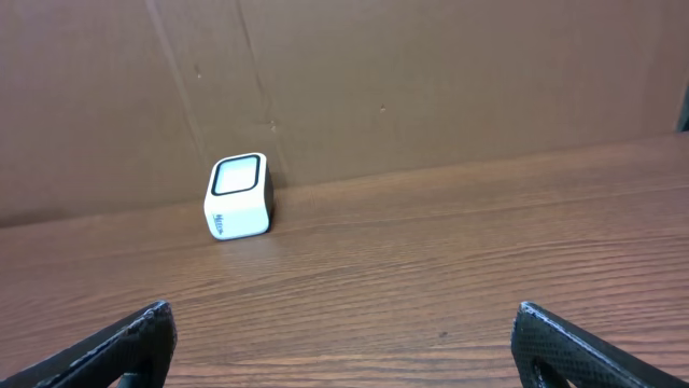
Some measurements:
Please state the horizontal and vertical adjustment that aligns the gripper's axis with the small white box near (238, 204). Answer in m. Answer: left 0.148 meters, down 0.148 meters
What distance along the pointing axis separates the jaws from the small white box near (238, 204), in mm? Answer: approx. 368 millimeters
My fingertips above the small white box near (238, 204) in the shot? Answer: no
